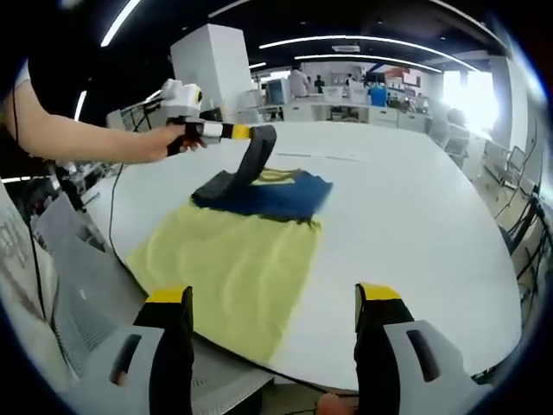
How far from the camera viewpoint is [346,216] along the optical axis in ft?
1.079

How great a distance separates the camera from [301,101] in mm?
2246

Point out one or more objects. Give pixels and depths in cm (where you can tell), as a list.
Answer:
- dark blue garment (272,194): 41.6 cm
- yellow template cloth (229,264): 27.9 cm
- grey chair (73,285)
- white pillar (212,60): 212.1 cm
- white table (415,207): 30.7 cm

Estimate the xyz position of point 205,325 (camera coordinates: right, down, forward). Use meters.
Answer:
(-0.091, 0.157, 0.196)

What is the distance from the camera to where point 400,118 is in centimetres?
164.0

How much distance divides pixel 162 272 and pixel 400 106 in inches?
106.15

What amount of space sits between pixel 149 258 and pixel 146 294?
0.280 feet

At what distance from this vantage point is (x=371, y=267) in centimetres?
23.1

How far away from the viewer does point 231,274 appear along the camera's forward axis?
263mm

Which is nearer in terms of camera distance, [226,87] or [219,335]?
[219,335]

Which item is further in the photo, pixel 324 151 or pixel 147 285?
pixel 324 151

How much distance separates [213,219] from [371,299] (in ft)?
1.152

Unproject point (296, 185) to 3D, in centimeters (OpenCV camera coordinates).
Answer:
(5.7, -5.5, 43.4)

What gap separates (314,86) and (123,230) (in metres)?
7.213

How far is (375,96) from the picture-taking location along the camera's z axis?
1.788 m

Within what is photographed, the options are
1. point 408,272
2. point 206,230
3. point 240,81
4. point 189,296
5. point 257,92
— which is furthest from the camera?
point 240,81

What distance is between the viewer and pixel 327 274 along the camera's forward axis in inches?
9.43

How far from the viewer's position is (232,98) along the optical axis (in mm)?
2687
